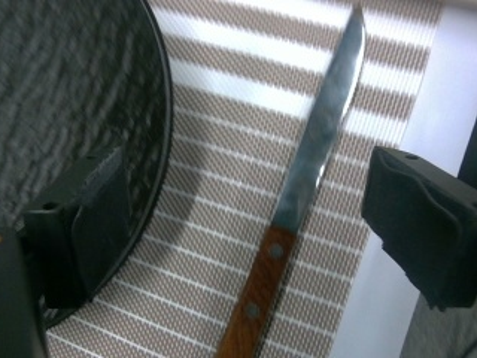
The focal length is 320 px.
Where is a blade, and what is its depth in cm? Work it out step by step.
Pixel: (334, 97)
Endpoints: (284, 228), (363, 20)
Size in the image = √((363 − 284)² + (228 − 20)²) = 222 px
Actual size ≈ 10.1 cm
Depth = focal length × actual size ÷ size in the image = 320 × 10.1 ÷ 222 = 14.6 cm
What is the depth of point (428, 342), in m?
0.14
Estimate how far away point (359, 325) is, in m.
0.14
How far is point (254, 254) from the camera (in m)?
0.15
